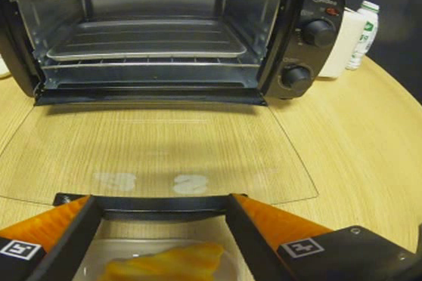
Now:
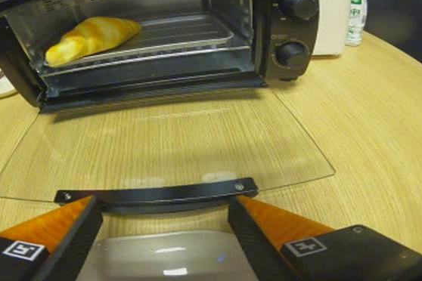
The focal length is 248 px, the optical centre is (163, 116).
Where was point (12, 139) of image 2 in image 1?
[2, 127]
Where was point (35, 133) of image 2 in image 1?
[27, 125]
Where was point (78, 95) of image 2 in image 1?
[77, 90]
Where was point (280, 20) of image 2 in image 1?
[297, 44]
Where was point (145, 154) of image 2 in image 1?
[141, 159]
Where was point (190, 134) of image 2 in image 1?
[185, 143]
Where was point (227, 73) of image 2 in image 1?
[229, 87]
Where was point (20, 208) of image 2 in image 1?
[8, 202]
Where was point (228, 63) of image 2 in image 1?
[233, 77]
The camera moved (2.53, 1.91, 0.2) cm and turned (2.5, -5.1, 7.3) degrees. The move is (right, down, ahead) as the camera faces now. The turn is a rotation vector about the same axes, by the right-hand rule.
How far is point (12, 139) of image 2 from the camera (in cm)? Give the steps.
Match in image 1: (2, 127)
Lens distortion: too large to triangulate
Depth ≈ 31.2 cm
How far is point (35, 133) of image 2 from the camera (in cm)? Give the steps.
Match in image 1: (27, 125)
Lens distortion: too large to triangulate
Depth ≈ 31.3 cm
